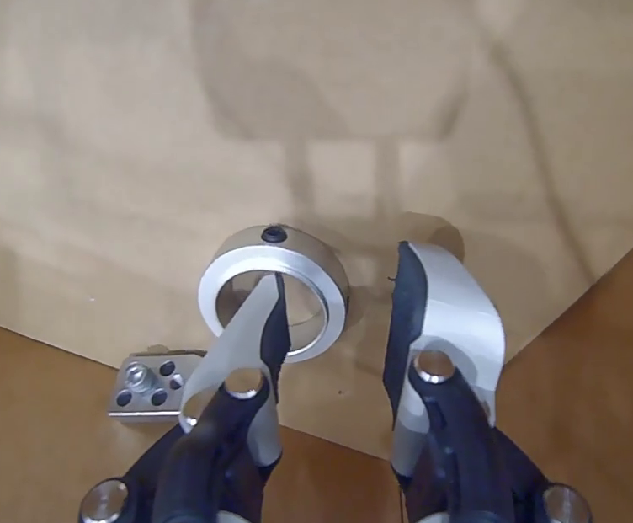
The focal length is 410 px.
What's the depth of the point at (628, 461) in this frame in cm?
about 9.6 cm
What's the depth of the point at (262, 72) in this frame in cm?
about 11.0 cm
What's the depth of the point at (409, 389) in this frame in cm?
about 7.7 cm
What's the depth of the point at (589, 369) in this frame in cm?
about 12.1 cm
